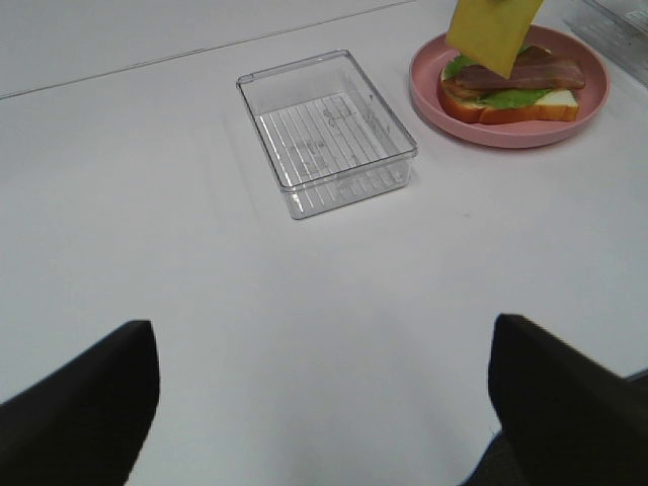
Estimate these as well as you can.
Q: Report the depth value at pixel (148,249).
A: Approx. 462 mm.
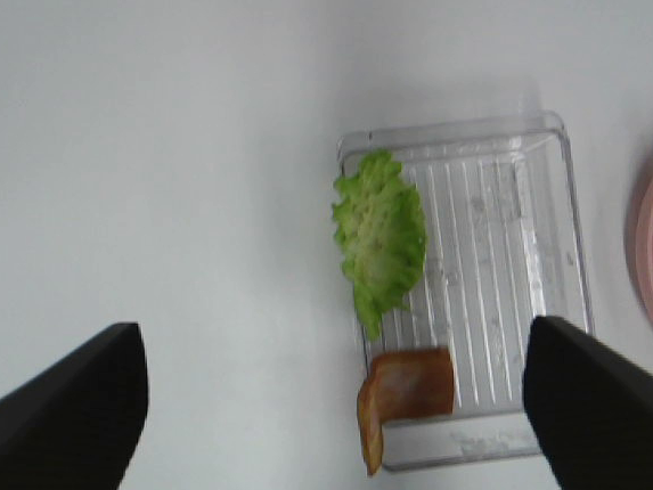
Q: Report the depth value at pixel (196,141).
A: Approx. 365 mm.
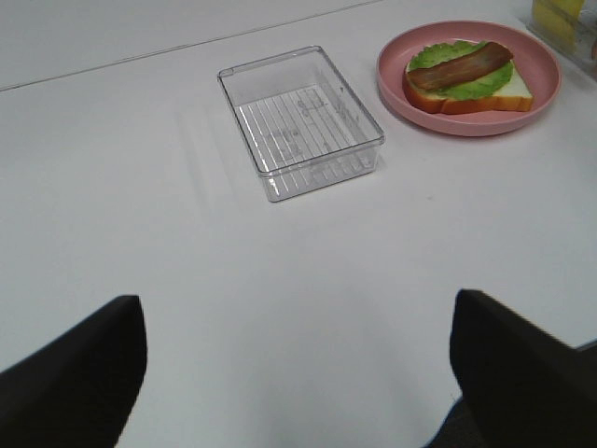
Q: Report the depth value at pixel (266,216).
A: Approx. 463 mm.
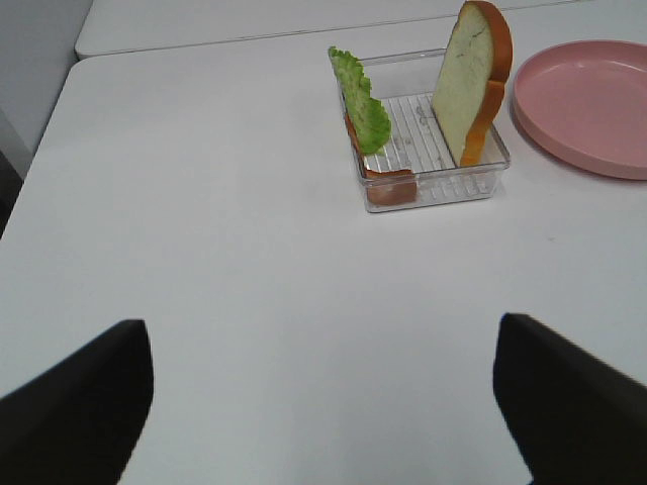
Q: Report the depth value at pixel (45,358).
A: Approx. 392 mm.
